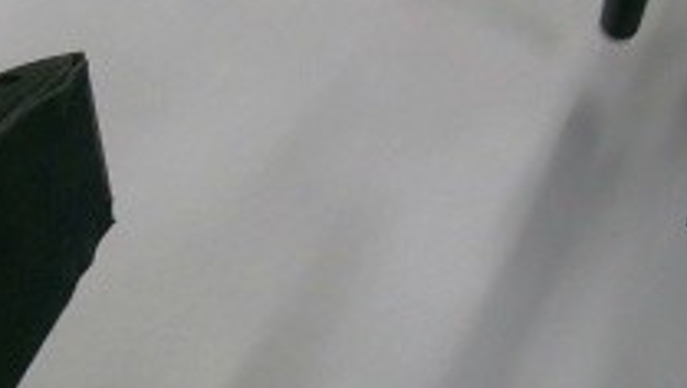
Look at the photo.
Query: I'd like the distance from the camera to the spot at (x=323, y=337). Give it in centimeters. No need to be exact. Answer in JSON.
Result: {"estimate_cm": 18}
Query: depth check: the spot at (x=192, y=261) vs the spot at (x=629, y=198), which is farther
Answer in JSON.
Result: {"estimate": "spot at (x=629, y=198)"}
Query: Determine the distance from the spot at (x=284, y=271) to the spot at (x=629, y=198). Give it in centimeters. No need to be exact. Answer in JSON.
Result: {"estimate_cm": 11}
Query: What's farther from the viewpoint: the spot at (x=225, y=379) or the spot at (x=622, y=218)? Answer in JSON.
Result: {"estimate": "spot at (x=622, y=218)"}
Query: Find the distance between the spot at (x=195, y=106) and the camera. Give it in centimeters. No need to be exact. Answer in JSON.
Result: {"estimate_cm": 21}
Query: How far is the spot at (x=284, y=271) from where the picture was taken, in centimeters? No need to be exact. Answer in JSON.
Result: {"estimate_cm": 19}
